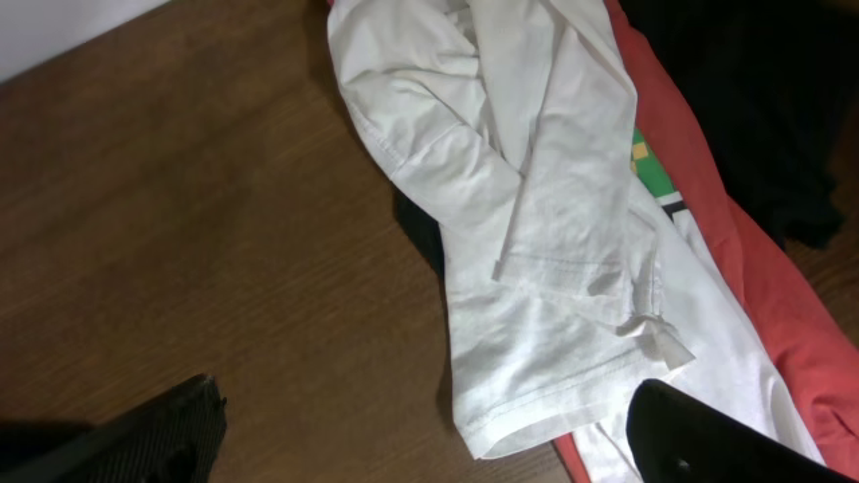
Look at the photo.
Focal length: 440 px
Checking alignment with the red garment at (x=812, y=353): does the arm go left or right? Format: JSON -> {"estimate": "right"}
Right or left: which way to slide the gripper toward the dark garment at (x=756, y=55)? Format: JSON -> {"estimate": "right"}
left or right of the jaws: the white garment at (x=493, y=122)
Format: JSON -> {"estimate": "right"}
How far to go forward till I'm level with the red garment at (x=812, y=353)? Give it in mm. Format: JSON -> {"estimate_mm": 141}
Up or down, and how much, to bring the fingers in line with the white garment at (x=493, y=122) in the wrist camera picture? Give it in mm. Format: JSON Use signs: + is up. -> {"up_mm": 25}
How far is it, along the gripper's heading, from the fingertips to the dark garment at (x=756, y=55)? Give it in mm. Format: JSON -> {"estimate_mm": 259}
How much does the wrist need to advance for the fingertips to be even with the white garment at (x=493, y=122)? Give it in mm. Format: JSON -> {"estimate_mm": 207}
